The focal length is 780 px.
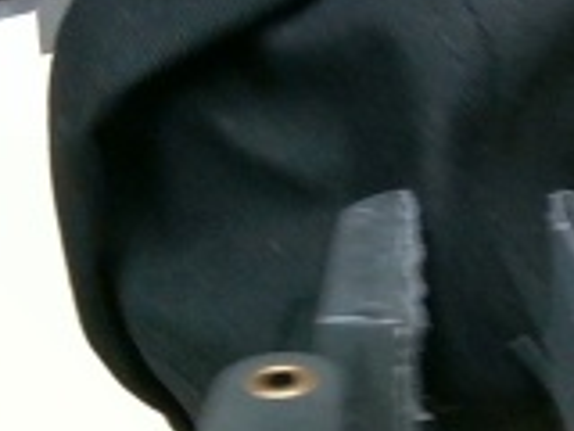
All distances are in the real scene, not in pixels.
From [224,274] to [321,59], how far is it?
0.040 meters

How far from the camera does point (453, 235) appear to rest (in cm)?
10.7

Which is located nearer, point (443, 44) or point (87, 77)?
point (443, 44)

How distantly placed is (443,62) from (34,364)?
0.193 metres

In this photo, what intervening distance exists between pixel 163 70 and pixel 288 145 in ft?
0.070

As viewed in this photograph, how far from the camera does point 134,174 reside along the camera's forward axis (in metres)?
0.137

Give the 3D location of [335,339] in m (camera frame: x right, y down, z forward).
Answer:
(0.005, 0.012, 0.074)

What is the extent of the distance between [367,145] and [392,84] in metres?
0.012

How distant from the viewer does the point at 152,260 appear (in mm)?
141

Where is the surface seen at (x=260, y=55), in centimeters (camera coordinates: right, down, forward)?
(-0.4, -2.4, 11.7)

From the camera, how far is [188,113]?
127 mm

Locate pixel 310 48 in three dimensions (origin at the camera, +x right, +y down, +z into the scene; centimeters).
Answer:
(0.4, -2.4, 11.2)

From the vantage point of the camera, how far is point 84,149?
12.8 centimetres

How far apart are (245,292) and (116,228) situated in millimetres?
29

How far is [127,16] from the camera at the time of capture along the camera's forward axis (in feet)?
0.410

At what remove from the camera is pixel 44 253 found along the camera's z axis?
0.284m

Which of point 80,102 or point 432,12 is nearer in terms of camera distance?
point 432,12

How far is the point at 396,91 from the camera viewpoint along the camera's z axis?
10.3 centimetres

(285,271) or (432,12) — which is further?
(285,271)

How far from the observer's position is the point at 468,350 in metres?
0.112

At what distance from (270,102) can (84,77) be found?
0.097 feet
